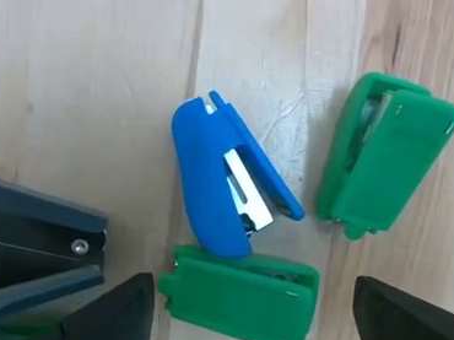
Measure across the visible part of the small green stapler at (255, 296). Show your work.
Real size ≈ 3.5 cm
Opposite edges: (173, 270), (313, 315)
Size in the image = √((313 − 173)² + (315 − 270)²) = 147 px
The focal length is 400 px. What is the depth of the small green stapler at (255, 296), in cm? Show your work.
Depth = focal length × real size / size in the image = 400 × 3.5 / 147 = 9.5 cm
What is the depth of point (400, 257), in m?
0.118
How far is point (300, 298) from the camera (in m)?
0.089
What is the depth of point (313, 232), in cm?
11.5
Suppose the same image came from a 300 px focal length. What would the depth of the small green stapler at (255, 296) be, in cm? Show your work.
Depth = focal length × real size / size in the image = 300 × 3.5 / 147 = 7.1 cm
